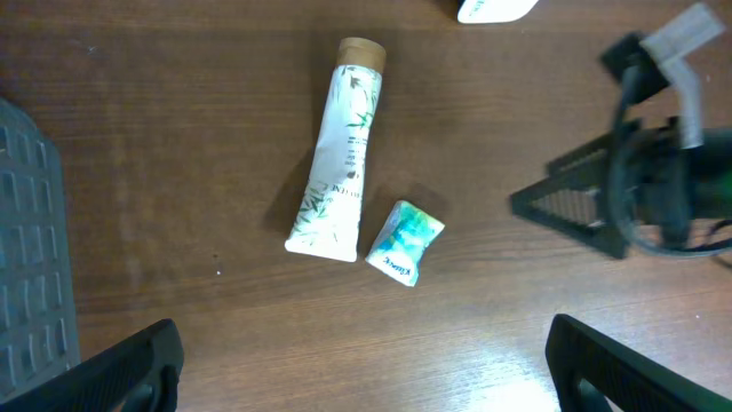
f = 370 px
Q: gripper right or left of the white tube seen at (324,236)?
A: Right
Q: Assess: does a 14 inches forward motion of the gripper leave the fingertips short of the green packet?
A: No
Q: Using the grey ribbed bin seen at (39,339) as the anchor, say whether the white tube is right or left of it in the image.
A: Right
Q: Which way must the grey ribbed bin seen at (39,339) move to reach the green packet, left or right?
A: Right
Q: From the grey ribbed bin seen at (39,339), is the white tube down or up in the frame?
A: Up
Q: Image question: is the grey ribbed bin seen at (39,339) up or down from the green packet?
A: Down
